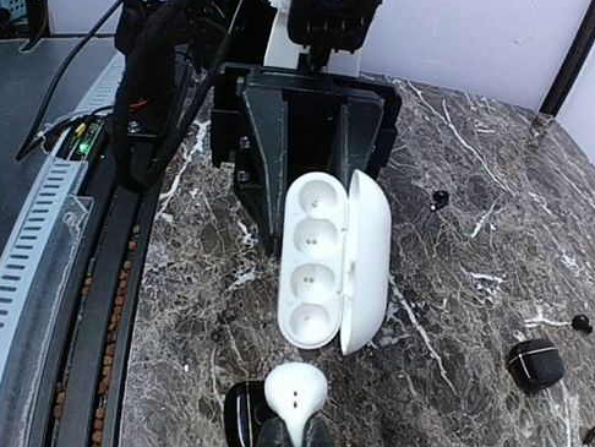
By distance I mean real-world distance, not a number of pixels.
> distance pixel (560,283) and pixel (229,183)
approximately 37.2 centimeters
> In three-dimensional space, how far apart are pixel (471,135) and pixel (557,317)?
approximately 31.8 centimeters
> Tell which is farther away: pixel (87,96) or pixel (471,135).
pixel (471,135)
> How far does the camera sit from pixel (557,317)?
approximately 36.3 centimeters
